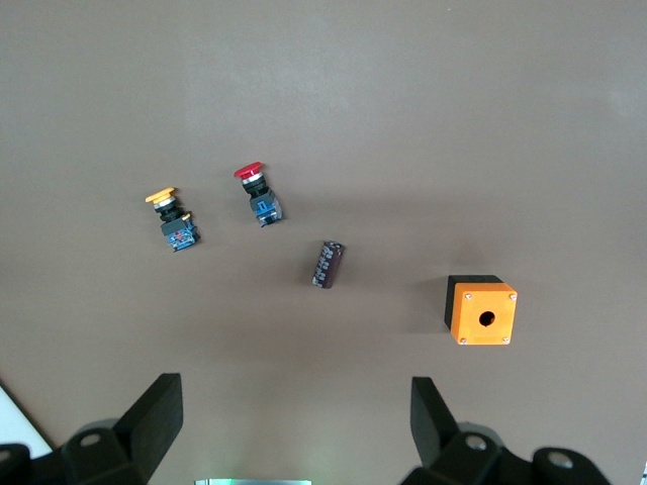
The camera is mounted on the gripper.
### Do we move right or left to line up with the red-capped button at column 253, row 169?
Left

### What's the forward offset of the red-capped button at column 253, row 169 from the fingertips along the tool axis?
338mm

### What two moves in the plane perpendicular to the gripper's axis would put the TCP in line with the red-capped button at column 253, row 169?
76mm to the left, 114mm up

